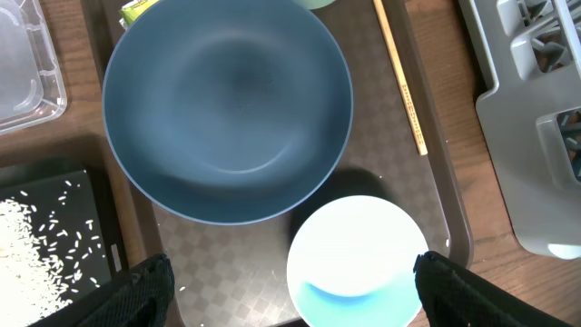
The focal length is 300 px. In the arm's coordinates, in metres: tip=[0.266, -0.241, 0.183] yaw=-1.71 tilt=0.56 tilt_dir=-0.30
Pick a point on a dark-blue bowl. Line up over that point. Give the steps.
Dark-blue bowl: at (228, 109)
Spot straight below the gripper: (271, 217)
Offset right in the image: about -0.043 m
Offset up in the image: about 0.103 m
Image right, in the arm's axes = (cos(yaw), sin(yaw)) = (cos(-1.71), sin(-1.71)) = (-0.139, -0.990)
Image up, in the arm's axes = (-sin(yaw), cos(yaw)) = (0.990, -0.139)
Move = offset right * image right + offset up * image up = -0.043 * (-0.139, -0.990) + 0.103 * (0.990, -0.139) = (0.108, 0.028) m
Goal = tip + move = (0.266, -0.241) + (0.108, 0.028) = (0.374, -0.213) m
Distance to move = sqrt(0.108^2 + 0.028^2) = 0.112 m
Lined up to begin with (within 0.02 m)? 0.112 >= 0.02, so no
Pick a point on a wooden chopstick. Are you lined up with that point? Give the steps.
Wooden chopstick: at (399, 83)
Spot straight below the gripper: (271, 217)
Offset right in the image: about 0.127 m
Offset up in the image: about 0.135 m
Image right, in the arm's axes = (cos(yaw), sin(yaw)) = (cos(-1.71), sin(-1.71)) = (-0.139, -0.990)
Image up, in the arm's axes = (-sin(yaw), cos(yaw)) = (0.990, -0.139)
Move = offset right * image right + offset up * image up = 0.127 * (-0.139, -0.990) + 0.135 * (0.990, -0.139) = (0.116, -0.144) m
Goal = tip + move = (0.266, -0.241) + (0.116, -0.144) = (0.382, -0.385) m
Distance to move = sqrt(0.116^2 + (-0.144)^2) = 0.185 m
Lined up (within 0.02 m)? 0.185 >= 0.02, so no
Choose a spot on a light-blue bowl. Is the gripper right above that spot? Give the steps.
Light-blue bowl: at (359, 250)
Spot straight below the gripper: (271, 217)
Offset right in the image: about 0.084 m
Offset up in the image: about -0.030 m
Image right, in the arm's axes = (cos(yaw), sin(yaw)) = (cos(-1.71), sin(-1.71)) = (-0.139, -0.990)
Image up, in the arm's axes = (-sin(yaw), cos(yaw)) = (0.990, -0.139)
Move = offset right * image right + offset up * image up = 0.084 * (-0.139, -0.990) + (-0.030) * (0.990, -0.139) = (-0.041, -0.079) m
Goal = tip + move = (0.266, -0.241) + (-0.041, -0.079) = (0.225, -0.320) m
Distance to move = sqrt((-0.041)^2 + (-0.079)^2) = 0.089 m
Lined up (within 0.02 m)? 0.089 >= 0.02, so no
